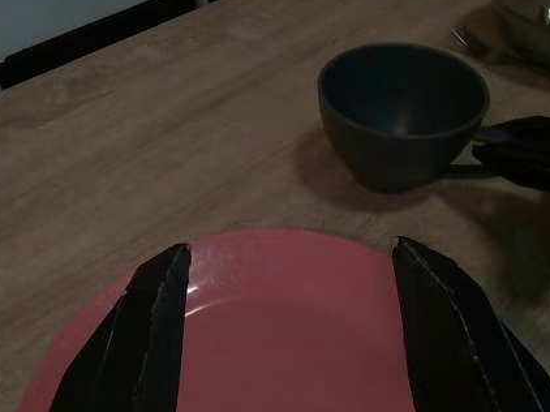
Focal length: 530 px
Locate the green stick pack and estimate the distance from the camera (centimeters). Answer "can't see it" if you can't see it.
can't see it
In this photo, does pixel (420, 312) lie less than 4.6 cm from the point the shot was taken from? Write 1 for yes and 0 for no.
0
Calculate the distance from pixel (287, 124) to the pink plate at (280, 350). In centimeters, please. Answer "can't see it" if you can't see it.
19.2 cm
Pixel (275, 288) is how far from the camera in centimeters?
28.4 cm
